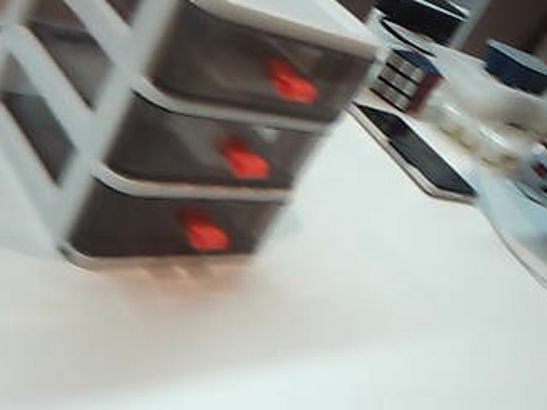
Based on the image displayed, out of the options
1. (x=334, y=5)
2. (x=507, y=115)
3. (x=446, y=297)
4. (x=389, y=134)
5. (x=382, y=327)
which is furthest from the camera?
(x=507, y=115)

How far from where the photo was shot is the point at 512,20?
40.44 inches

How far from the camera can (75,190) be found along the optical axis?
0.377 metres

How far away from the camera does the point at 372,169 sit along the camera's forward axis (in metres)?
0.706

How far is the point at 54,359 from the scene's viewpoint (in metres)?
0.331

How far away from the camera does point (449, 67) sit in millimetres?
906

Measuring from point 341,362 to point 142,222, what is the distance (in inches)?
5.35

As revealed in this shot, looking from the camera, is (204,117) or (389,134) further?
(389,134)

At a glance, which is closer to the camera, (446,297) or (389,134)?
(446,297)

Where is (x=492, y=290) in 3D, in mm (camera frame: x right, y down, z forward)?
(177, 70, 602)

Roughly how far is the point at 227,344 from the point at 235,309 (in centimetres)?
3.2

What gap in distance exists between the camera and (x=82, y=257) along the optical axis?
0.389 metres

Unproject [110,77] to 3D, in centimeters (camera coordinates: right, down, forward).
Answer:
(-7.5, -5.9, 35.8)

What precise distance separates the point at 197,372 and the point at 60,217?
0.343ft

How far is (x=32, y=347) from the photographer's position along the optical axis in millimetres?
331

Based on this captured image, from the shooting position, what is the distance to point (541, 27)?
1.058 m

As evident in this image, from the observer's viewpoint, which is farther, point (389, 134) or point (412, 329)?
point (389, 134)

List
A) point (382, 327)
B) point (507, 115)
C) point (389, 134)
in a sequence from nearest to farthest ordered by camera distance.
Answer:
point (382, 327), point (389, 134), point (507, 115)

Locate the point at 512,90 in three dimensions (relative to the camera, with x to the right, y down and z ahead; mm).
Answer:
(281, -134, 876)

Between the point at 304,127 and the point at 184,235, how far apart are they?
8.9cm

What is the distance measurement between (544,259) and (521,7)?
1.489 ft

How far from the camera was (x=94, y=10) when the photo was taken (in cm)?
37.5

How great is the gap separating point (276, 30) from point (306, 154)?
0.097m
